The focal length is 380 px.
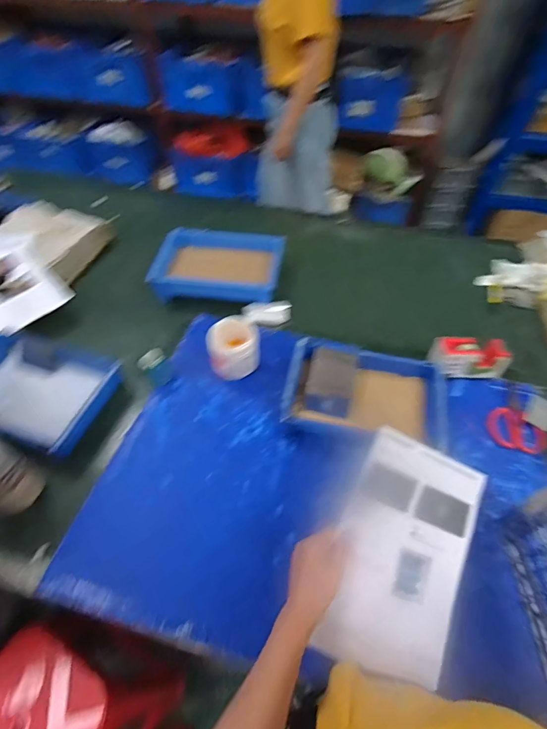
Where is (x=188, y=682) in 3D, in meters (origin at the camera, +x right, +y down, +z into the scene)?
(-0.254, 0.945, 1.122)

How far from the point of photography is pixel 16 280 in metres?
0.959

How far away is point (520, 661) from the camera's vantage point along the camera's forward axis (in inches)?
21.46

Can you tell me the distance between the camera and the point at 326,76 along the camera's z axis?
1.372 m

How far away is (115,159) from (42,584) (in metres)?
2.451

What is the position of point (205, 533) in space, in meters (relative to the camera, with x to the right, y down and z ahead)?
(-0.121, 0.300, 0.670)

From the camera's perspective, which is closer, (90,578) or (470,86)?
(90,578)

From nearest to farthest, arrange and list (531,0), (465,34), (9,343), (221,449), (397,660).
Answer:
(397,660), (221,449), (9,343), (531,0), (465,34)

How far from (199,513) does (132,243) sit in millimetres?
845

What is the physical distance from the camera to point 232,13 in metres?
1.750

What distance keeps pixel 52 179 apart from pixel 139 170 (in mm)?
1140

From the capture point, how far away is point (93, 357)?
0.873m

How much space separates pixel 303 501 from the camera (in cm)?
68.0

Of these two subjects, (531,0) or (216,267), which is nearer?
(216,267)

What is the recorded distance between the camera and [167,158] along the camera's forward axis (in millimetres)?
2348

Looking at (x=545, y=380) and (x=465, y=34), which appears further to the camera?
(x=465, y=34)

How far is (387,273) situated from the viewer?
102.7cm

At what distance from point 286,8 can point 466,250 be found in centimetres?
96.3

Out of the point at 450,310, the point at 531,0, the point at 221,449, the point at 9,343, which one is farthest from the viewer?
the point at 531,0

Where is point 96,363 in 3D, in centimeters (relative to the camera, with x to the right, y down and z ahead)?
(-41.1, -0.2, 87.9)

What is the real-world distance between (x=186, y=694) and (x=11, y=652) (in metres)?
0.529

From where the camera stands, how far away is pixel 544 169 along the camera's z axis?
6.115 feet

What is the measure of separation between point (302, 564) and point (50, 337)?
78.3 centimetres
